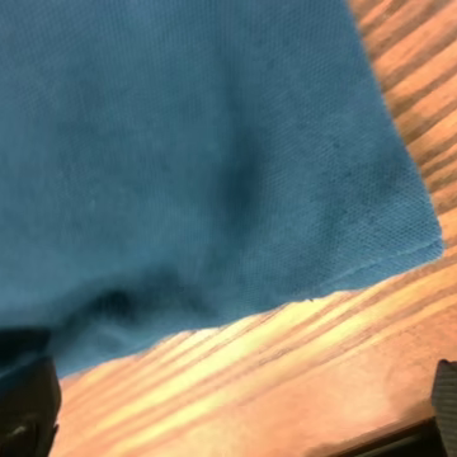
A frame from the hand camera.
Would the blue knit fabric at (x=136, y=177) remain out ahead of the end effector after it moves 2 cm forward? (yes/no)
yes
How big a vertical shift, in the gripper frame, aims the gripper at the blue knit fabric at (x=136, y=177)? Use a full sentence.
In the tool frame, the up-or-down offset from the tool line to the blue knit fabric at (x=136, y=177) is 3.4 cm up.
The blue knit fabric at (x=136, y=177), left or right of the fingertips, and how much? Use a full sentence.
Measured left/right from the fingertips, the blue knit fabric at (x=136, y=177) sits 3.5 cm to the left.
